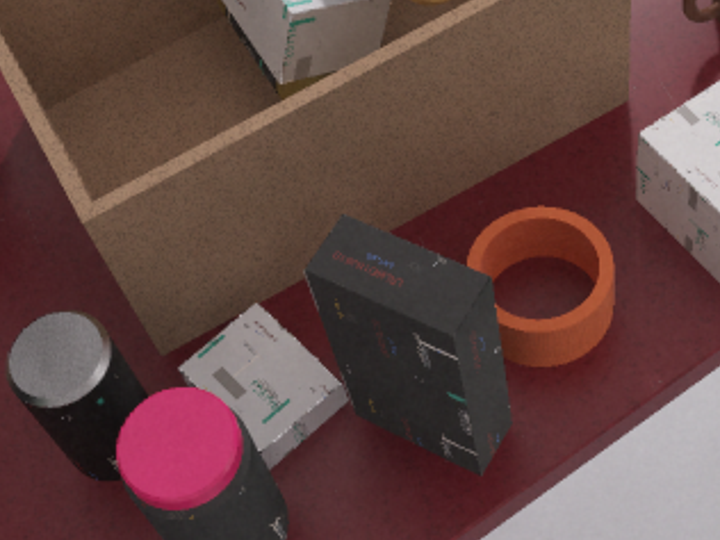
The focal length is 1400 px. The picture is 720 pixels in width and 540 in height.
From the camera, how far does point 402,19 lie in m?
1.082

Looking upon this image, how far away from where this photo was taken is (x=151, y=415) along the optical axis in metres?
0.786

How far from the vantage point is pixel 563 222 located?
2.997ft

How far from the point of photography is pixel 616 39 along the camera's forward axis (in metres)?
0.950

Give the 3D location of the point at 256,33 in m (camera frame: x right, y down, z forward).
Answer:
(-0.073, -0.165, 0.983)

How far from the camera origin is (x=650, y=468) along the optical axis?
180.1 cm

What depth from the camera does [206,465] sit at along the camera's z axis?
76.4 cm

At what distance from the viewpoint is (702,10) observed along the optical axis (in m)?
1.008

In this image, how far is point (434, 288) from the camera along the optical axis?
0.742 metres

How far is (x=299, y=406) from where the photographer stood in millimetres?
895

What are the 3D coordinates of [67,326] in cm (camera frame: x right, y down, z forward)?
(-17.7, 3.4, 84.1)
